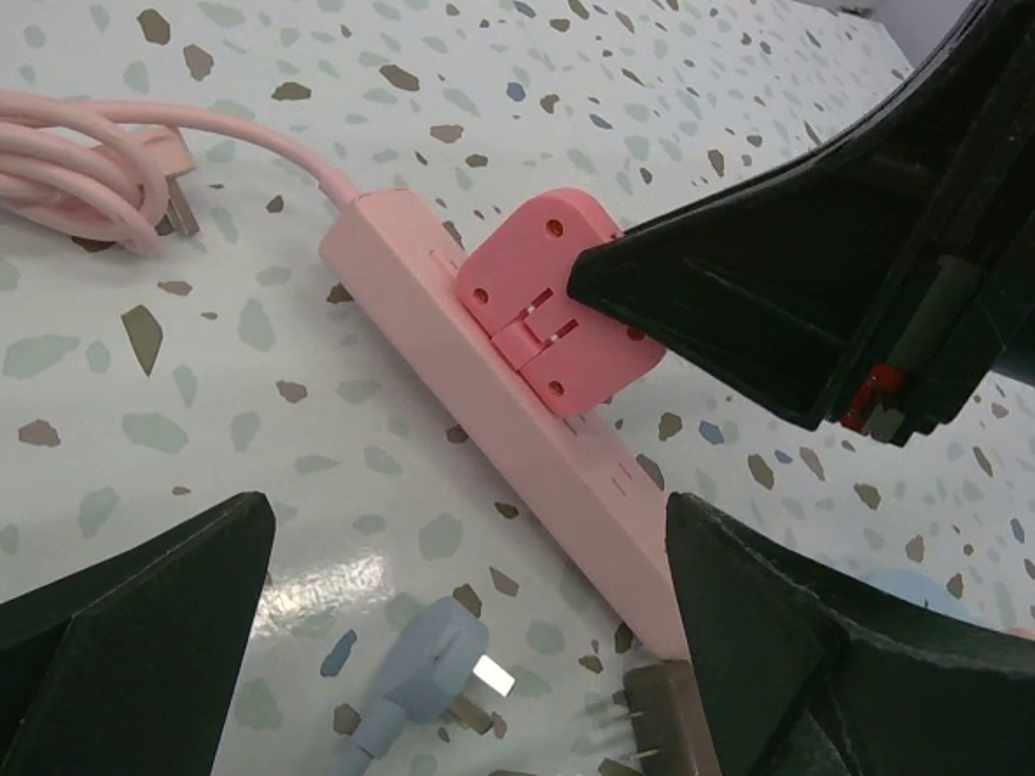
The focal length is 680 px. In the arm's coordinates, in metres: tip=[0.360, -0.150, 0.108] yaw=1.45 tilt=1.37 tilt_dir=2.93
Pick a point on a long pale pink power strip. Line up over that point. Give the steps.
Long pale pink power strip: at (502, 381)
Where the gripper would land: (357, 602)
Gap right in the picture ≈ 0.032 m
Gap up in the picture ≈ 0.066 m
Picture right, in the arm's axes = (cos(yaw), sin(yaw)) = (cos(1.45), sin(1.45)) = (0.121, 0.993)
Picture up, in the arm's axes = (-sin(yaw), cos(yaw)) = (-0.993, 0.121)
Move = gap right × picture right + gap up × picture up = 0.032 × (0.121, 0.993) + 0.066 × (-0.993, 0.121) = (-0.062, 0.040) m
Goal = tip + move = (0.360, -0.150) + (-0.062, 0.040) = (0.298, -0.110) m
Distance to move = √((-0.062)² + 0.040²) = 0.074 m
Lined up before moving (within 0.02 m)? 0.074 ≥ 0.02, so no
